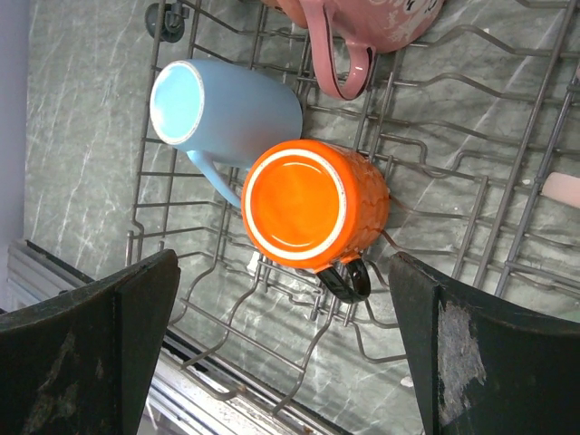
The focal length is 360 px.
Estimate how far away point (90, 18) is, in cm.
47.9
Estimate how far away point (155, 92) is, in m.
0.26
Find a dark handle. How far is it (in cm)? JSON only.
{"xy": [349, 294], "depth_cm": 24.5}
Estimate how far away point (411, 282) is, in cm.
12.5
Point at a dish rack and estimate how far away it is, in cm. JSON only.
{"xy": [466, 129], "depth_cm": 23.8}
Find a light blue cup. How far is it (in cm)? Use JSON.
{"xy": [218, 111], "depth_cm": 24.1}
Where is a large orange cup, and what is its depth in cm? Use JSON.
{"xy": [314, 198], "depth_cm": 22.1}
